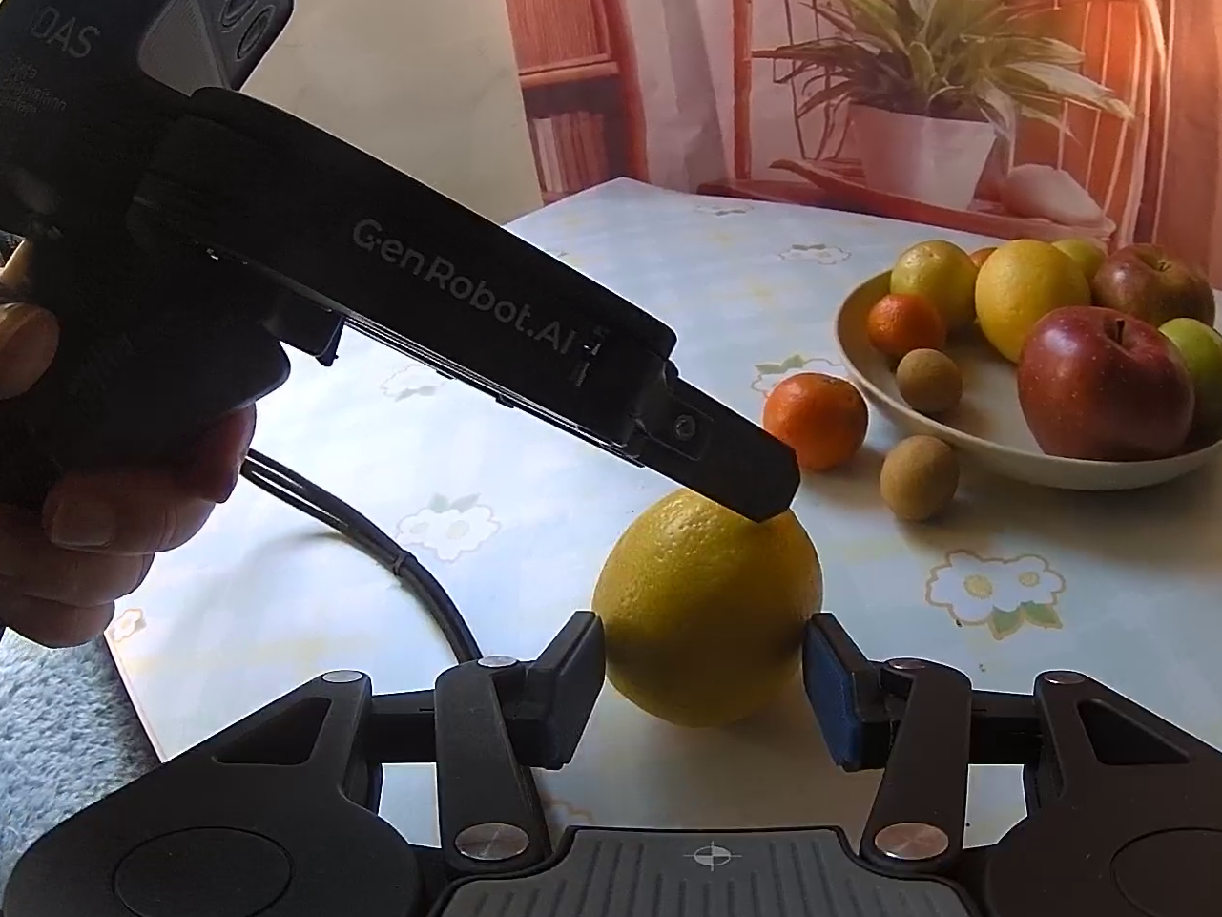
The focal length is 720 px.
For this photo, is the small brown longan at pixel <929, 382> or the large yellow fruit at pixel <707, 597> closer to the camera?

large yellow fruit

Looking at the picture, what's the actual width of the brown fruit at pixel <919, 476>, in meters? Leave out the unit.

0.027

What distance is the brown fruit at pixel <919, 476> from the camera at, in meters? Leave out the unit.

0.229

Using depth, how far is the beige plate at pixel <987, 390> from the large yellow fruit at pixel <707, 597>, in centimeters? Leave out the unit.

21.5

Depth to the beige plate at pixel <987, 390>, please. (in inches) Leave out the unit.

11.7

